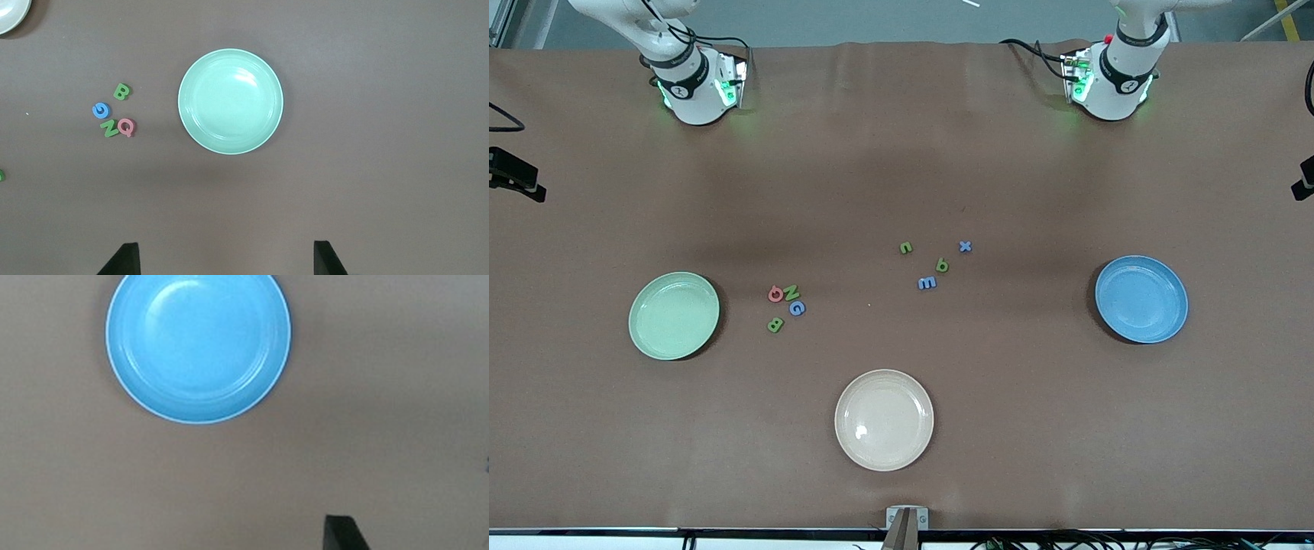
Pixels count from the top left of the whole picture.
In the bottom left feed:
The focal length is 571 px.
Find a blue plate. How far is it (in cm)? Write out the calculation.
Pixel: (198, 331)
Edges: (106, 332), (291, 332)
Size in pixels = 291 − 106 = 185 px
Physical size ≈ 20.0 cm
Distance = focal length × physical size ÷ size in pixels = 571 × 20.0 ÷ 185 = 61.7 cm
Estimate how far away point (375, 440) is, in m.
0.664
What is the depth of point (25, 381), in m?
0.642
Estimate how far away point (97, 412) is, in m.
0.649
